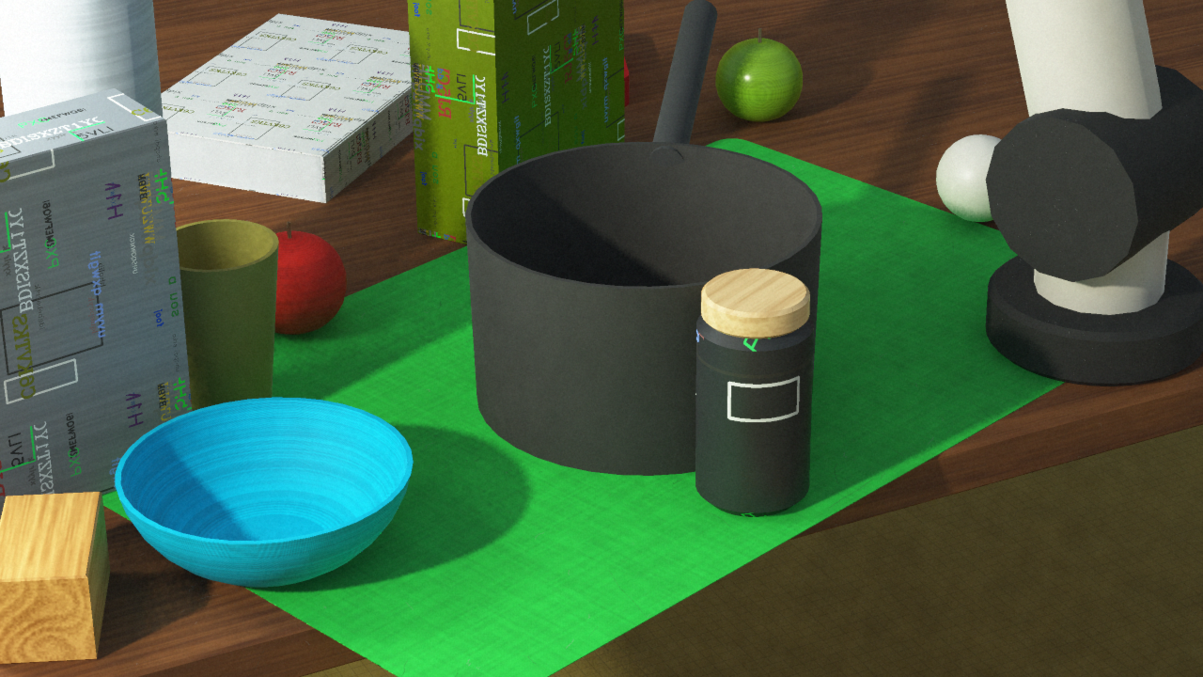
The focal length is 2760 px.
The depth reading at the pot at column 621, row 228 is 1.65 m.
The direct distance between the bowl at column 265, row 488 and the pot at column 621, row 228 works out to 0.30 m.
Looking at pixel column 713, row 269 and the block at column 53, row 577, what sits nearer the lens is the block at column 53, row 577.
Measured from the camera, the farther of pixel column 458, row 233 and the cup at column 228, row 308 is pixel column 458, row 233.
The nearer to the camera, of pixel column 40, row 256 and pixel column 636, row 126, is pixel column 40, row 256.
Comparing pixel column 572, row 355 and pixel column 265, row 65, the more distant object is pixel column 265, row 65.
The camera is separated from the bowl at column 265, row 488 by 1.48 m.
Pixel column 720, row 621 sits 2.54 m from the camera.
